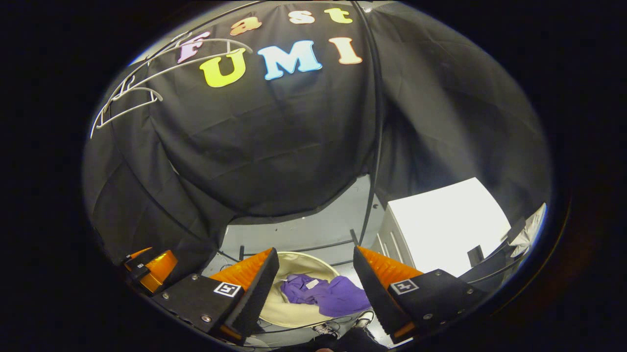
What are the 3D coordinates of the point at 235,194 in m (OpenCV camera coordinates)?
(-0.542, 0.114, 0.977)

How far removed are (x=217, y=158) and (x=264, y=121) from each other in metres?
0.40

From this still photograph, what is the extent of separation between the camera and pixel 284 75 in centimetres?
68.4

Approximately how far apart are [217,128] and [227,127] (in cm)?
6.7

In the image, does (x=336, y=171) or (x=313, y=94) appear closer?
(x=313, y=94)

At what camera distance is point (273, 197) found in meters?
1.03

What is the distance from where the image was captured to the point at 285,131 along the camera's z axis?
84.2cm

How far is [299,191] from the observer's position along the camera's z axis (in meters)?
1.04

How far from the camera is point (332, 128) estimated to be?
897 millimetres

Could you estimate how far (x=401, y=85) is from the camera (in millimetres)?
612

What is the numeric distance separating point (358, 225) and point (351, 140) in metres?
0.63

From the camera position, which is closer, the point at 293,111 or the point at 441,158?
the point at 441,158

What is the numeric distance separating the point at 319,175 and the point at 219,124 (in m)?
0.73

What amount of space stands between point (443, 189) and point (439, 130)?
31.2 cm

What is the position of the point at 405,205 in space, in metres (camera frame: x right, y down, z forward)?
(0.283, 0.089, 0.423)

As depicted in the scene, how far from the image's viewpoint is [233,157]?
0.85m

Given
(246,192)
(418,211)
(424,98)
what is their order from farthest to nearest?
(246,192)
(424,98)
(418,211)

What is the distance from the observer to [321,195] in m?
1.10

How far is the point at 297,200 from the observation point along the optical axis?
1082mm

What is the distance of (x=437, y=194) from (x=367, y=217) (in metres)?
0.28

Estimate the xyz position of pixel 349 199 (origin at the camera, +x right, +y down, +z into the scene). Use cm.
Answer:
(25.8, 16.2, 111.7)

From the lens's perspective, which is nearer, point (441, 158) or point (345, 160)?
point (441, 158)

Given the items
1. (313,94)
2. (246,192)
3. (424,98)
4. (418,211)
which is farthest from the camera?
(246,192)
